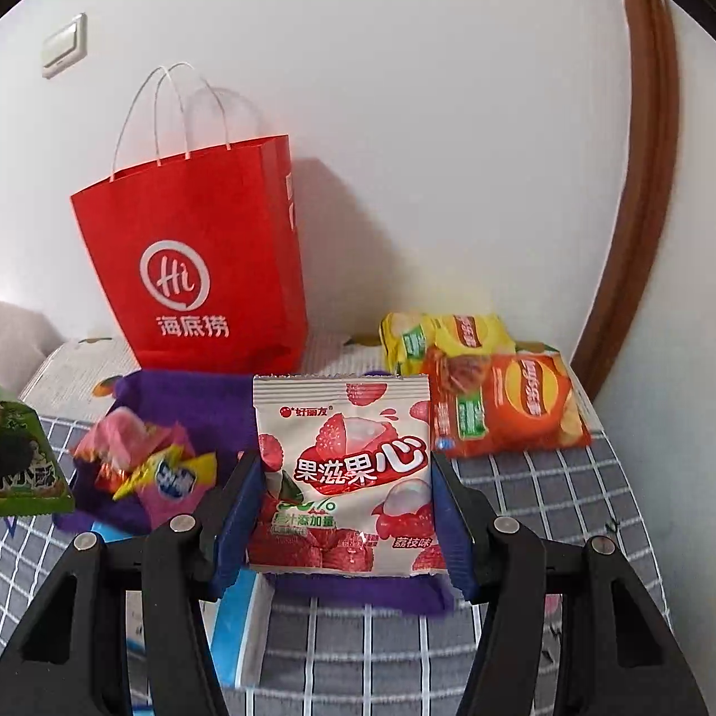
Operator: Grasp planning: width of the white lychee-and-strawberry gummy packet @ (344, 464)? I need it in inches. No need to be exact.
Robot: 2
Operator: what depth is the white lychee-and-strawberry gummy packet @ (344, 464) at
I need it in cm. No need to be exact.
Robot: 11
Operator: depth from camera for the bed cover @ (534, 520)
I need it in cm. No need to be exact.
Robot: 27
